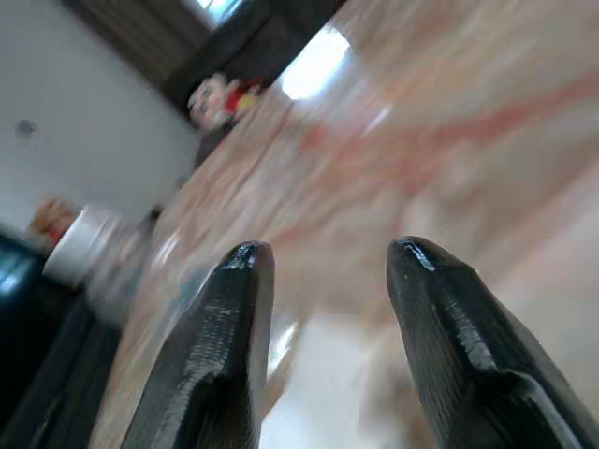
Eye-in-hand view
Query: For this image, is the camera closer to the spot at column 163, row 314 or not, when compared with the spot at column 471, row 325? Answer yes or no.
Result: no
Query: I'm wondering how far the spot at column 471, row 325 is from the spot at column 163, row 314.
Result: 441 millimeters
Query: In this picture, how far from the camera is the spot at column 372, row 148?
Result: 322 millimeters
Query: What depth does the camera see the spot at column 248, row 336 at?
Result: 63 millimeters
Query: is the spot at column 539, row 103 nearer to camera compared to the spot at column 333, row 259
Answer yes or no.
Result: yes
